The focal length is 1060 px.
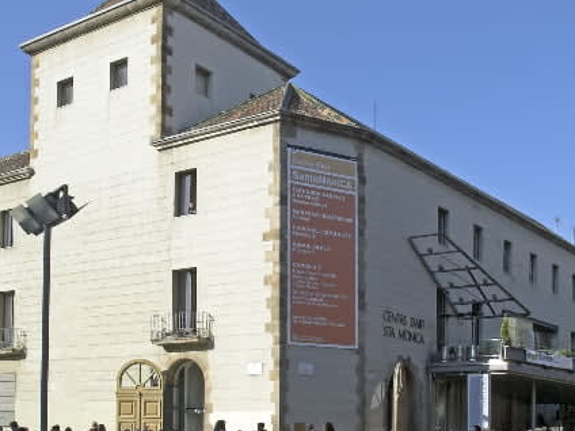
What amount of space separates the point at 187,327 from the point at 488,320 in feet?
48.0

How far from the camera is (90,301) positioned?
34.7 meters

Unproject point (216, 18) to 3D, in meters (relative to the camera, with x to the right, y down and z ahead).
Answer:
(-2.43, -6.73, 36.11)

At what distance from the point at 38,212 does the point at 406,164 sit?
64.9 feet

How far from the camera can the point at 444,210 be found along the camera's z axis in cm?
3878

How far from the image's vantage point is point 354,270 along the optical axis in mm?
31812

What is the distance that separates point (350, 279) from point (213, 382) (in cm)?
505

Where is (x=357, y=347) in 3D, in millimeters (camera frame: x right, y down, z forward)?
(2066, 3909, 31408)

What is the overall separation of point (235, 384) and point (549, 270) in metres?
24.8

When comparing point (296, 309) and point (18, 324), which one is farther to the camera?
point (18, 324)

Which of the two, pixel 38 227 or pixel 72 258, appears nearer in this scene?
pixel 38 227

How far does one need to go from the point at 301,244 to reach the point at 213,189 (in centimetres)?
342

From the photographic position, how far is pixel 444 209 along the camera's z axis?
3862cm

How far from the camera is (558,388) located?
39.3 metres

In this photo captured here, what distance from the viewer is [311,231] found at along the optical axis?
31.2 m

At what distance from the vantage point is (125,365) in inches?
1302

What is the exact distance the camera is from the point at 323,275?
31.2 meters

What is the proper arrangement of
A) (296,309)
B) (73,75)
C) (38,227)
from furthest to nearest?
(73,75), (296,309), (38,227)

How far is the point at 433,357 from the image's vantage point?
3561 centimetres

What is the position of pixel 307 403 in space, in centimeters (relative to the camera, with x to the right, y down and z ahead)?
(56, 531, 3009)

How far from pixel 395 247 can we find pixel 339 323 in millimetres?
4178

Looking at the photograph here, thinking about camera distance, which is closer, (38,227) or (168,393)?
(38,227)

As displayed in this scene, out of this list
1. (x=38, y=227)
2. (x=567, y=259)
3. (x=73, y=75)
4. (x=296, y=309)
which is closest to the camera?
(x=38, y=227)
